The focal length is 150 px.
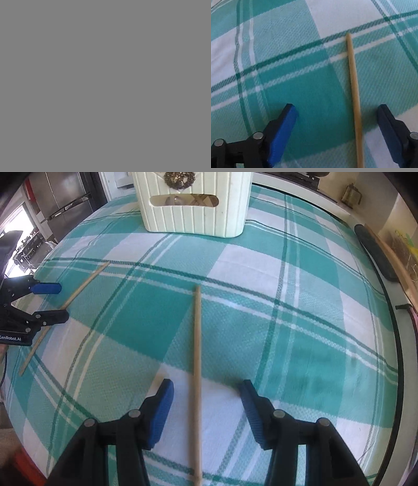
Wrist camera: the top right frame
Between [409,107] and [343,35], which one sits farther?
[343,35]

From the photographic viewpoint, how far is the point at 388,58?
127 millimetres

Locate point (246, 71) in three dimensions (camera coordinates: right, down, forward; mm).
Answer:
(-73, -11, 144)

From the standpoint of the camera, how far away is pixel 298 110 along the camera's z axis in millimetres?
126

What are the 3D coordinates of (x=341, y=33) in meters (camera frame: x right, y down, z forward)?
(0.027, -0.052, 0.141)

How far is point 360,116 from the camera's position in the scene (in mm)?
117

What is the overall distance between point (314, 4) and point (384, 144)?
0.550 ft

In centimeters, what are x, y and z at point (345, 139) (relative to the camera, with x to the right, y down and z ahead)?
(2.5, 4.7, 11.4)

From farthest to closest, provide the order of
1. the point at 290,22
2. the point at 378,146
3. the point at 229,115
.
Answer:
the point at 290,22, the point at 229,115, the point at 378,146

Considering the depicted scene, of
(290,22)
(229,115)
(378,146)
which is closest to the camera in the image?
(378,146)

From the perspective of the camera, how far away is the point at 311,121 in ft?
0.399

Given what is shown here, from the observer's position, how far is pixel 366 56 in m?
0.131

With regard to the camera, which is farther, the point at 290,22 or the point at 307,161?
the point at 290,22

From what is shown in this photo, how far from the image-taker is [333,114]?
4.76 inches

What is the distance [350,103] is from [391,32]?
0.294 feet

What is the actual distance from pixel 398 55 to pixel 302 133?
0.384ft

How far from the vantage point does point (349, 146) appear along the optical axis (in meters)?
0.112

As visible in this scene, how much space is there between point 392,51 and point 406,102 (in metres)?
0.052

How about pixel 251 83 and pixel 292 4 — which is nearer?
pixel 251 83

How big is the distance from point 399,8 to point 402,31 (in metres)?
0.039

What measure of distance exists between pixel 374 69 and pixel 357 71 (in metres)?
0.016

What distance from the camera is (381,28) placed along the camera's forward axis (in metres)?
0.136

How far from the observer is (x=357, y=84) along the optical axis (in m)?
0.124
